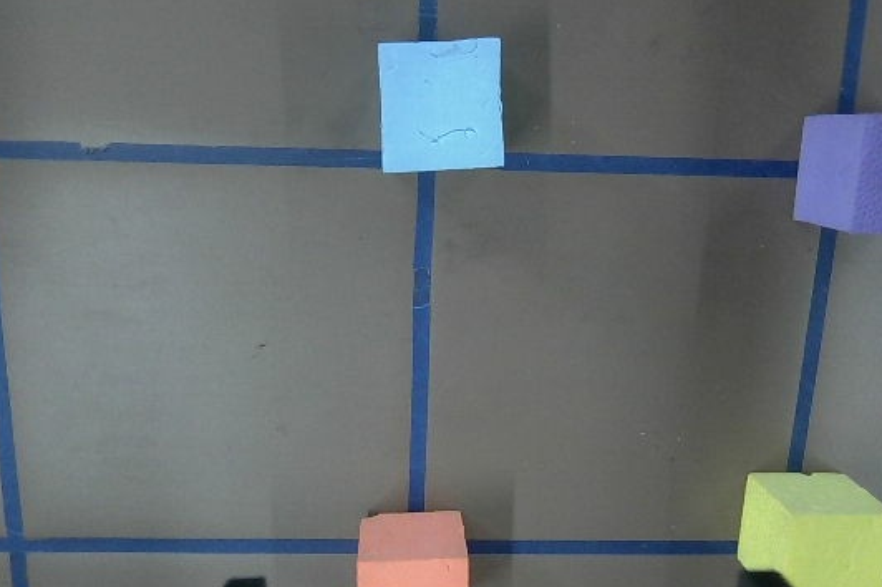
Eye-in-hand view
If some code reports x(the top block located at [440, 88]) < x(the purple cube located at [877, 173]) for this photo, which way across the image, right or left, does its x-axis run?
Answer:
Right.
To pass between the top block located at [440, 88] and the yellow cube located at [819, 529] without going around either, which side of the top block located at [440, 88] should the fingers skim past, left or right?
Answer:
Right.
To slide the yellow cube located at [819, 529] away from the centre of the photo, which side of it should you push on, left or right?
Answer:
Left.
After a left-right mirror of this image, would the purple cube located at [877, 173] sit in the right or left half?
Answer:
Left.
